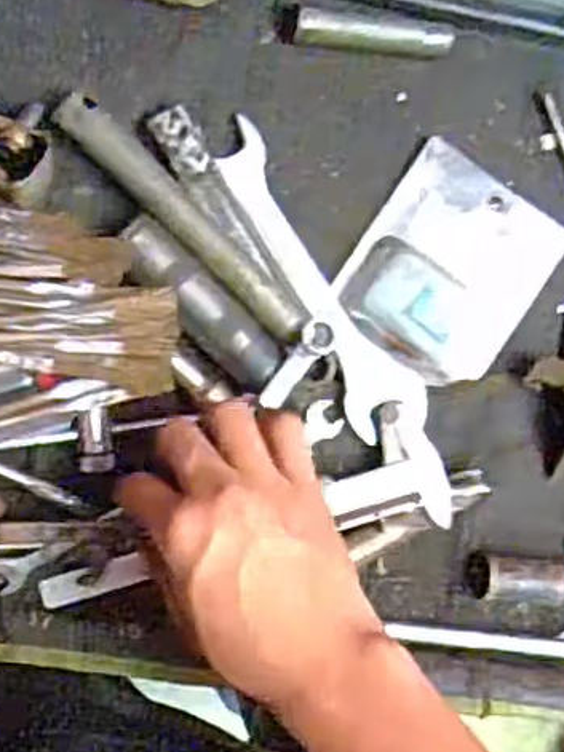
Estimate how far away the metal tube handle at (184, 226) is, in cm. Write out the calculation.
Edges: (61, 98), (301, 329)
Actual size ≈ 17.9 cm
Size in pixels = sqrt((301 - 61)^2 + (329 - 98)^2) = 333 px
Focal length ≈ 930 px
Distance from the camera = focal length * actual size / size in pixels = 930 * 17.9 / 333 = 50.0 cm
